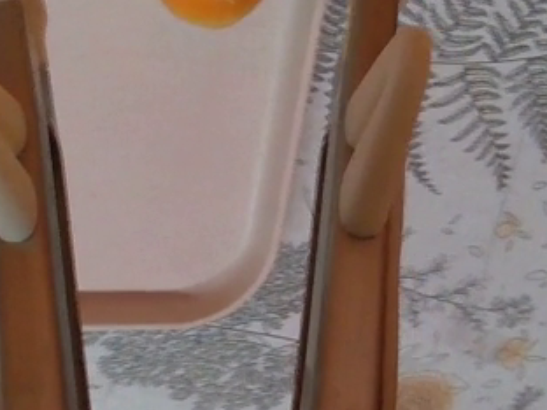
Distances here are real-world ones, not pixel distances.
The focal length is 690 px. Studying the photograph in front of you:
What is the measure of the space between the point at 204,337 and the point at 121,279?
0.04 meters

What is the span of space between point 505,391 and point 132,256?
0.642 feet

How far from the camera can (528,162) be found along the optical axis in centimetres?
28.0

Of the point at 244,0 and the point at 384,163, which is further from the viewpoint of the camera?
the point at 244,0

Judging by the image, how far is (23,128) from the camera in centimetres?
8.4

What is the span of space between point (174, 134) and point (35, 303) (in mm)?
156

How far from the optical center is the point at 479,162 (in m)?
0.27

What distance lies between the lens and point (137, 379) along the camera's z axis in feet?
0.87

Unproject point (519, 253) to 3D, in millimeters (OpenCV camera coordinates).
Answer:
(101, 20, 299)

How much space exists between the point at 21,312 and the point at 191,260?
6.85 inches

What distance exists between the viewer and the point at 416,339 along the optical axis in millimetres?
302

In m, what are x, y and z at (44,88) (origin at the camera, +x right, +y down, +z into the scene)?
(-0.031, -0.016, 0.090)

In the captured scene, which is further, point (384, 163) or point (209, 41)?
point (209, 41)

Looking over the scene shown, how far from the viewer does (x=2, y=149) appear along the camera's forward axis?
80 mm

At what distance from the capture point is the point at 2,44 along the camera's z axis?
3.52 inches

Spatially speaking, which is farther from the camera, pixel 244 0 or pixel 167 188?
pixel 167 188

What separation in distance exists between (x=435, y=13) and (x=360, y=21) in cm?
15.8

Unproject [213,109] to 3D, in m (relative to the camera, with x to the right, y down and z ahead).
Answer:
(-0.021, -0.032, 0.228)

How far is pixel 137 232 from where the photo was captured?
23.7cm

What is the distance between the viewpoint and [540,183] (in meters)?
0.29

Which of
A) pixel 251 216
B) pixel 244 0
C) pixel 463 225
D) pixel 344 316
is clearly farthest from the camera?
pixel 463 225

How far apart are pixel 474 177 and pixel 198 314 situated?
0.12 meters

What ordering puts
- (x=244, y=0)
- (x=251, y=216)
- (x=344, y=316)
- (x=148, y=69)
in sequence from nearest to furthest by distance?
1. (x=344, y=316)
2. (x=244, y=0)
3. (x=148, y=69)
4. (x=251, y=216)
